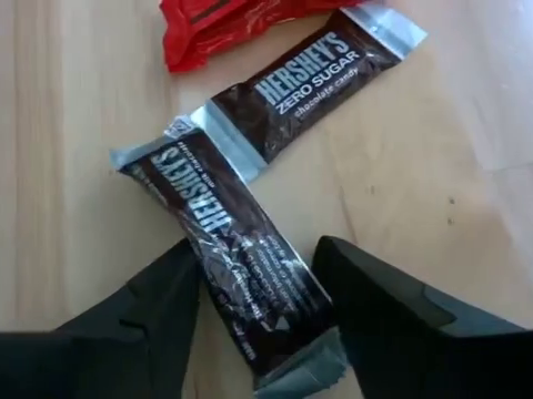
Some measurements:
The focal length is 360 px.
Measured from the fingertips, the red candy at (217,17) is 2.9 inches away.
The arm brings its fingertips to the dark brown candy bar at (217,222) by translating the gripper 0.6 inches left, 0.8 inches up and 0.7 inches back.
